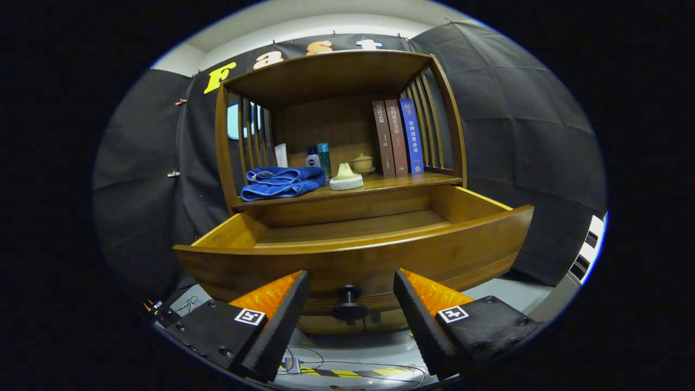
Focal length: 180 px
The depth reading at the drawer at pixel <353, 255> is 146 mm.
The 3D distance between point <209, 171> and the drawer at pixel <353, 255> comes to 1306 mm.
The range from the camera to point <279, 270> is 149 mm.
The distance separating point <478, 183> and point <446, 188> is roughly 653 mm.
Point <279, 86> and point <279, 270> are 563 mm apart.
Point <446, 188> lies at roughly 362 mm from the camera.
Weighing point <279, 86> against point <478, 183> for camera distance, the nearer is point <279, 86>.
